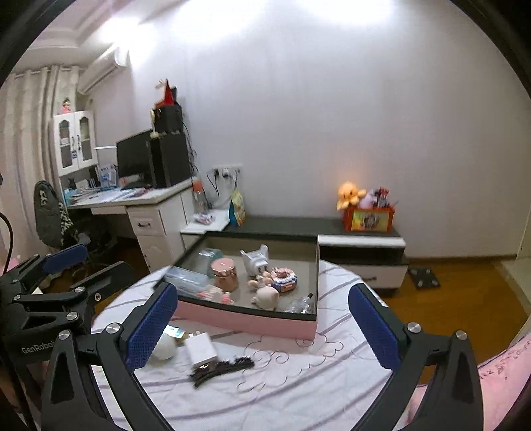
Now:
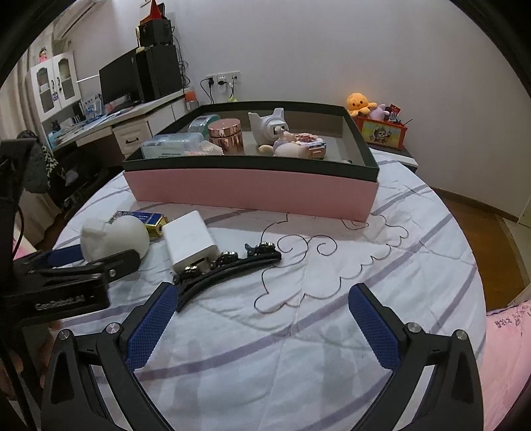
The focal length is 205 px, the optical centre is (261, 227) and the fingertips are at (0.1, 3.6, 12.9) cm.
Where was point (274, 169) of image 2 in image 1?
[253, 314]
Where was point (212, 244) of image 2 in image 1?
[215, 355]
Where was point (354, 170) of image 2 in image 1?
[302, 316]
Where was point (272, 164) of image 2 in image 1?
[252, 312]
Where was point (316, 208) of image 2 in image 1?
[280, 334]
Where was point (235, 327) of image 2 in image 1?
[226, 398]
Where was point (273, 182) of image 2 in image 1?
[252, 321]
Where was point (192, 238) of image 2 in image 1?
[203, 352]
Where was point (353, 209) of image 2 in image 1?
[303, 335]
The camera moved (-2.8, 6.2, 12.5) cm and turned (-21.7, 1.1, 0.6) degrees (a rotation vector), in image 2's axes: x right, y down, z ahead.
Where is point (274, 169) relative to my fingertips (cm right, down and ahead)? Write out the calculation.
Match in image 1: (253, 314)
Lens distortion: too large to triangulate
Estimated depth ≈ 16.4 cm
Right of the camera = (x - centre x) × depth / focal length = (274 - 261) × 16.4 / 205 = 1.0 cm
Down from the camera = (y - centre y) × depth / focal length = (169 - 227) × 16.4 / 205 = -4.6 cm
Offset = (right, down, depth) - fingertips = (1.0, -4.6, 16.4) - (0.1, 3.6, 12.9) = (0.9, -8.2, 3.5) cm
Between the fingers? no
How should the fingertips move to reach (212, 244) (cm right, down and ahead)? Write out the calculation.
Match in image 1: (215, 355)
Lens distortion: too large to triangulate
Estimated depth ≈ 14.8 cm
Right of the camera = (x - centre x) × depth / focal length = (212 - 261) × 14.8 / 205 = -3.5 cm
Down from the camera = (y - centre y) × depth / focal length = (244 - 227) × 14.8 / 205 = 1.2 cm
Offset = (right, down, depth) - fingertips = (-3.5, 1.2, 14.8) - (0.1, 3.6, 12.9) = (-3.6, -2.4, 1.9) cm
Between the fingers? no
